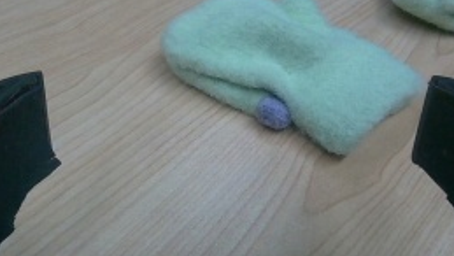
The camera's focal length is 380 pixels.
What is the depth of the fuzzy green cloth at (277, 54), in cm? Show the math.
Physical size ≈ 10.6 cm
Endpoints: (191, 11), (393, 112)
Apparent size = √((393 - 191)² + (112 - 11)²) = 226 px
Distance from the camera = focal length · physical size / apparent size = 380 · 10.6 / 226 = 17.8 cm
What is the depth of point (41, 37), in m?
0.238
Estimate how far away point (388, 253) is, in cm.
12.6
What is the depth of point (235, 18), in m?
0.188
